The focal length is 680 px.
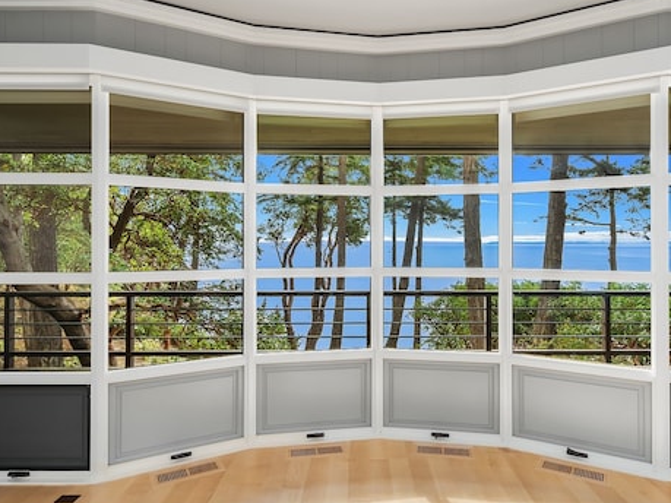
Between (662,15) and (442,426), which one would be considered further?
(442,426)

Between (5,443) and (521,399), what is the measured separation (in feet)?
11.2

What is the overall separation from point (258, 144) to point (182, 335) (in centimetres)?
148

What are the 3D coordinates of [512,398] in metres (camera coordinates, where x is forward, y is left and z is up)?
(4.82, -1.28, -1.06)

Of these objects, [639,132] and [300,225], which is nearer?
[639,132]

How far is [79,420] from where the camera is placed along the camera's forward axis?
426cm

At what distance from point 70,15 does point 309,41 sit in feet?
5.25

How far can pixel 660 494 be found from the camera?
3.83 meters

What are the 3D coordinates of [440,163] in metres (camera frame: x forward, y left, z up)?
(5.10, -0.80, 0.67)

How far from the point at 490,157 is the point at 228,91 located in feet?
6.40

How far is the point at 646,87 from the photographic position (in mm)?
4153

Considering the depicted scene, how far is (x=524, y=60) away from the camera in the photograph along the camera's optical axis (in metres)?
4.77

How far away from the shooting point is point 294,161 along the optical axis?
5081mm

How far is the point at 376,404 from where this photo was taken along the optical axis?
5.12 m

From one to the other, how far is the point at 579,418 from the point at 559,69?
237cm

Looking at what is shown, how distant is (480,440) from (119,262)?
282cm

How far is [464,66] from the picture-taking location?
4.96 metres

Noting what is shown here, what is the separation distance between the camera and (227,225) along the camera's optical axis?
4.88 metres

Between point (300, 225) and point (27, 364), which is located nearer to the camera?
point (27, 364)

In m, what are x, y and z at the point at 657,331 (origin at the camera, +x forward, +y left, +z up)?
(4.14, -2.02, -0.50)

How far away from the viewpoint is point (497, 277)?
4.89 metres
